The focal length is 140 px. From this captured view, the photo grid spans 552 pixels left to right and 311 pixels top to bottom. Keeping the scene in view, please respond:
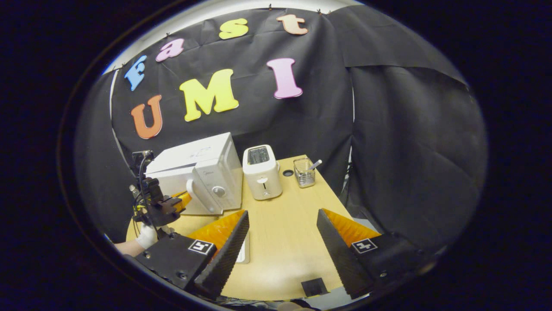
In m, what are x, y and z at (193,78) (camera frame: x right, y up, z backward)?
(-0.529, 0.572, -0.591)

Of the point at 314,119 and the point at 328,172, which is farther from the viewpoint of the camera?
the point at 328,172

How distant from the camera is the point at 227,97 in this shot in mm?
697

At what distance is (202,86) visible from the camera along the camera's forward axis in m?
0.634

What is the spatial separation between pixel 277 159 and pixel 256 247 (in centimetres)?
65.1

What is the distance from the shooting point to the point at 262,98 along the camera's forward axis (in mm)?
723

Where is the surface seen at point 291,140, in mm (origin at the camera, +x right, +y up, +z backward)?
(86, 139, -861)

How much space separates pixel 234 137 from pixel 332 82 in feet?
2.414

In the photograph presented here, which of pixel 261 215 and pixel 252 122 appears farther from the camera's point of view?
pixel 252 122

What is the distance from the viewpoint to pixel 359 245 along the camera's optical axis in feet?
0.200

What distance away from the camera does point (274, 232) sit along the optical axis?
0.384m

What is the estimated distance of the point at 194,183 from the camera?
372 mm

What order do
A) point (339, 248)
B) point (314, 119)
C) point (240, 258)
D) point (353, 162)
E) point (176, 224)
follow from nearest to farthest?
1. point (339, 248)
2. point (240, 258)
3. point (176, 224)
4. point (314, 119)
5. point (353, 162)

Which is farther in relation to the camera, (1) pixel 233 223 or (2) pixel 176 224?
(2) pixel 176 224

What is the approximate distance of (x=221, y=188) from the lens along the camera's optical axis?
1.360ft

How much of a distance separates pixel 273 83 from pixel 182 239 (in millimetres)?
844

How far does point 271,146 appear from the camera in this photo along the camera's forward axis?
2.831 feet

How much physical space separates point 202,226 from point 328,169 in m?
0.930

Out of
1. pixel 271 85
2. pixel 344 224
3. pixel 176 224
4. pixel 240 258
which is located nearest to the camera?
pixel 344 224

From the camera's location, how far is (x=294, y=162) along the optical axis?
0.584 metres

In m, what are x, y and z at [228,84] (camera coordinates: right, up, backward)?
(-0.297, 0.502, -0.664)

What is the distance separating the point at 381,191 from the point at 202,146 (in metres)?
1.049

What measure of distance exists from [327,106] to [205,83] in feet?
2.576
